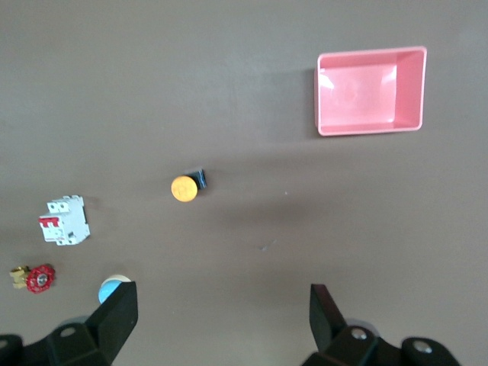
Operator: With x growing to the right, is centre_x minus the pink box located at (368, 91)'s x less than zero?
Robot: yes
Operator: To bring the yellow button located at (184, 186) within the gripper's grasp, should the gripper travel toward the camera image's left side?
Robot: yes
